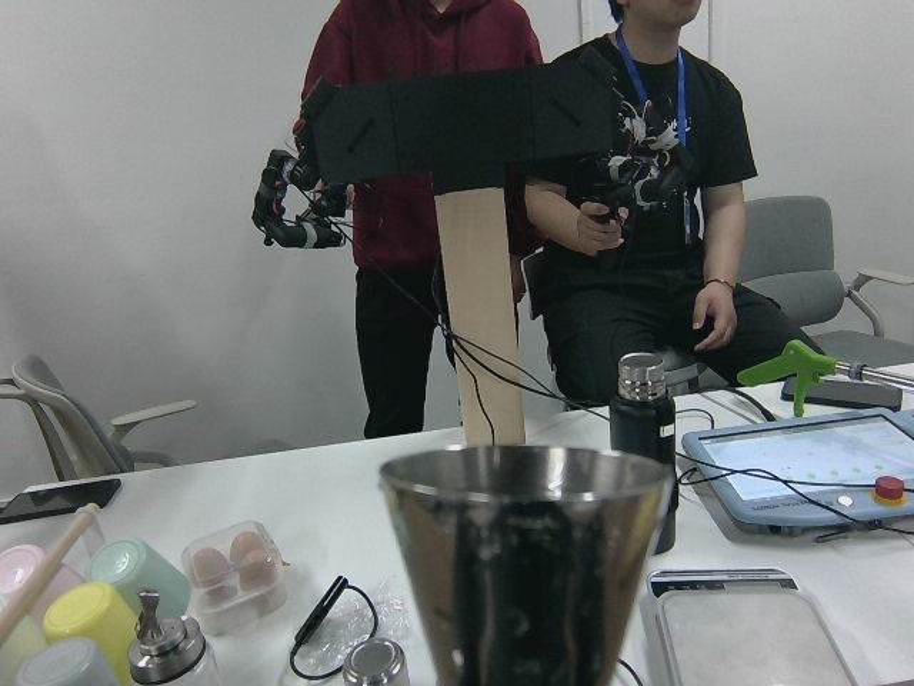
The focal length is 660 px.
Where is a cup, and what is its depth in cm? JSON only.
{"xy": [124, 563], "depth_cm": 57.7}
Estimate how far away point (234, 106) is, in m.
2.018
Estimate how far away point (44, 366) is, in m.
1.413
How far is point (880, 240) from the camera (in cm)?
240.7
